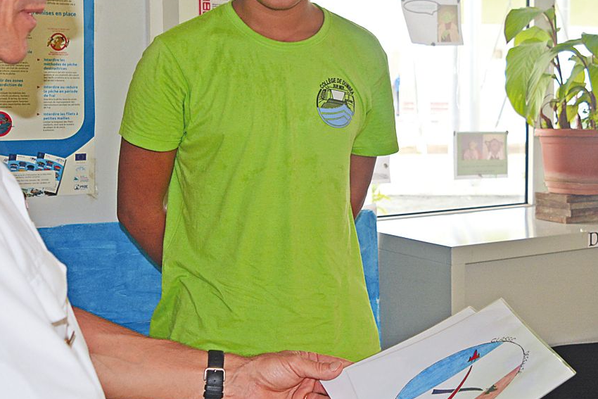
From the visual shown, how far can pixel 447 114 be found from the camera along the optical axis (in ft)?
9.56

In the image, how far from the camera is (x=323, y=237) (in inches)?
74.5

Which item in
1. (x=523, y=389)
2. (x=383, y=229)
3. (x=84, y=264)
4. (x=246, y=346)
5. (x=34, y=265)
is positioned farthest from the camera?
(x=383, y=229)

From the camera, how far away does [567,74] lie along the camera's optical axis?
3.04m

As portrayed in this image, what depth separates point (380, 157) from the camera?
2.76 m

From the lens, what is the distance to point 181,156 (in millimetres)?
1919

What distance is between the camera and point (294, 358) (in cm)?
151

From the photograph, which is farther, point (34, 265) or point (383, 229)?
point (383, 229)

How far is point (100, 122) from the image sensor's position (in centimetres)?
233

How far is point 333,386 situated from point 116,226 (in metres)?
0.95

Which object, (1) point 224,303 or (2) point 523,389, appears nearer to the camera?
(2) point 523,389

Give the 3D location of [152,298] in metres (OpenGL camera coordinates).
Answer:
(-0.35, -0.24, -2.27)

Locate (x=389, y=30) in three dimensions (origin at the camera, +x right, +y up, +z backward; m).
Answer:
(0.27, 0.51, -2.77)

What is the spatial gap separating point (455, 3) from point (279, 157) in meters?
1.27

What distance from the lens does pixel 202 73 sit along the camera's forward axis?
1.85m

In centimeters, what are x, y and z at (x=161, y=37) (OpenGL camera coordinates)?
(-28, 33, -190)

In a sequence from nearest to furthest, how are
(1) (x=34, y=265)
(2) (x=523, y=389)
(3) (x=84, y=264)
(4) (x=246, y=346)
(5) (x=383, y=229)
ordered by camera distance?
1. (1) (x=34, y=265)
2. (2) (x=523, y=389)
3. (4) (x=246, y=346)
4. (3) (x=84, y=264)
5. (5) (x=383, y=229)

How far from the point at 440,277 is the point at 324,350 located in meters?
0.57

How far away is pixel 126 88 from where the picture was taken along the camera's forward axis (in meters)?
2.36

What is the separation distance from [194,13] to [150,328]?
0.81 meters

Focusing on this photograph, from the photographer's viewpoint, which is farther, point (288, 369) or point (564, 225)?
point (564, 225)

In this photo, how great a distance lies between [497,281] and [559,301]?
0.86 feet

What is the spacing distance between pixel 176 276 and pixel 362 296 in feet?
1.28
